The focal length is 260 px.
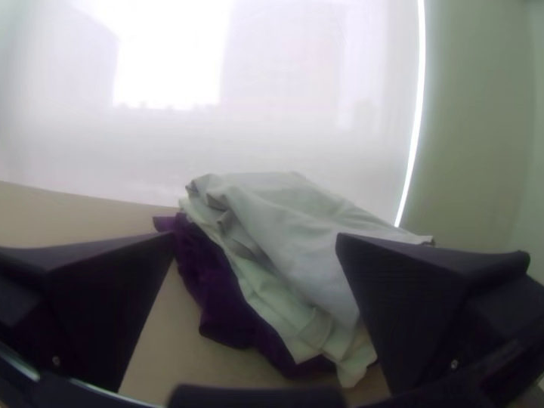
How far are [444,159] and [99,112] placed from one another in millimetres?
1018

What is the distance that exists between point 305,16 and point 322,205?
0.565 m

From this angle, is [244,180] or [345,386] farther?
[244,180]

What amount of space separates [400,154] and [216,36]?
625 millimetres

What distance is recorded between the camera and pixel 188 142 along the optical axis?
24.47 inches

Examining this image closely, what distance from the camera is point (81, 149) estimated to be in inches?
22.60

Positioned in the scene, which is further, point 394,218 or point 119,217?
point 394,218

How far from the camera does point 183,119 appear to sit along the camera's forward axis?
60.0 cm

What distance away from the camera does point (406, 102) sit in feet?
2.193

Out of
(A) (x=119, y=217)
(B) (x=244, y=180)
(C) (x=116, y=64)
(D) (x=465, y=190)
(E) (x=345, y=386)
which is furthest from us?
(D) (x=465, y=190)

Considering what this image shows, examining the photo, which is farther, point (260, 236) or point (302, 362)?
point (260, 236)

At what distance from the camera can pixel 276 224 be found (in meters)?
0.225

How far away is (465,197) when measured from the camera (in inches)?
24.85

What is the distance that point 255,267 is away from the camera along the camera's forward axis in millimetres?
228

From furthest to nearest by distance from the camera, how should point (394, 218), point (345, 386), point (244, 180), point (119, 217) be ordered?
point (394, 218), point (119, 217), point (244, 180), point (345, 386)

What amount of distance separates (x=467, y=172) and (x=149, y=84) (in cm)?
93.2

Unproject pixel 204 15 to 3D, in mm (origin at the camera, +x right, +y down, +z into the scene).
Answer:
(-169, -474, 514)

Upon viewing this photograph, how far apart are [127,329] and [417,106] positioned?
2.820ft

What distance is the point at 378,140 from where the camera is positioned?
2.279ft

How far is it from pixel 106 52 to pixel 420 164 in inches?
39.22

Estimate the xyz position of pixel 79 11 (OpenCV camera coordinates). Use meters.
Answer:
(-0.556, -0.537, 0.431)

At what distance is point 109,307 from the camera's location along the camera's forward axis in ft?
0.192

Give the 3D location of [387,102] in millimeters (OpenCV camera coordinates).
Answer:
(343, -286, 661)
